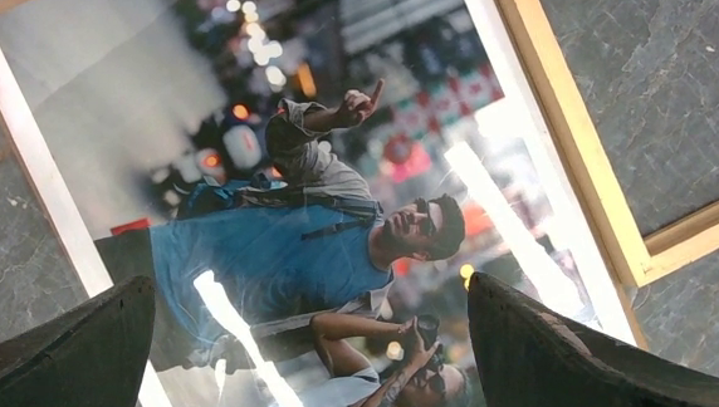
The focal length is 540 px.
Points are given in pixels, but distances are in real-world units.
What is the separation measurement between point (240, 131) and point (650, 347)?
0.978 feet

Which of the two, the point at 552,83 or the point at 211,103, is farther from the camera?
the point at 552,83

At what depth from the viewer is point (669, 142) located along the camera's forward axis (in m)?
0.366

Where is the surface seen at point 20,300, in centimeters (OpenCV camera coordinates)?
(-20.4, 5.9, 30.8)

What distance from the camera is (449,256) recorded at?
1.125ft

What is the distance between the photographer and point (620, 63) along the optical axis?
0.361 m

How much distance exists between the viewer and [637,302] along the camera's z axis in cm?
36.3

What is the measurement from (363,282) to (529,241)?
10.8 centimetres

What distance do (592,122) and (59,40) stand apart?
0.331m

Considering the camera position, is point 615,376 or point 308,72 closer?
point 615,376

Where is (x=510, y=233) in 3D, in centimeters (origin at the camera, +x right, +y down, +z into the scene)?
(9.4, 1.9, 34.8)

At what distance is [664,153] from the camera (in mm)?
366

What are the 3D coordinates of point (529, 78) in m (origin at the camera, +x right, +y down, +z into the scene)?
(0.105, -0.078, 0.350)

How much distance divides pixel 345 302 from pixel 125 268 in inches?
5.32

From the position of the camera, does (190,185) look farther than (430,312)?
No

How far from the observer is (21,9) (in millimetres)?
304

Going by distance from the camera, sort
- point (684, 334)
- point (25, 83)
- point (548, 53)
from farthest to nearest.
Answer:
point (684, 334) > point (548, 53) > point (25, 83)

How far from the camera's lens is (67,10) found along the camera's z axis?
12.08 inches

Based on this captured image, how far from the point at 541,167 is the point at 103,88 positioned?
271 mm

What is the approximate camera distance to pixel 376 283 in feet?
1.105

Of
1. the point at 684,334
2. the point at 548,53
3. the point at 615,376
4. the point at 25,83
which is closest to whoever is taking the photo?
the point at 615,376

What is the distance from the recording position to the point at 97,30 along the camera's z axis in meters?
0.309

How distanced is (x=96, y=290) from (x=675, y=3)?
406mm
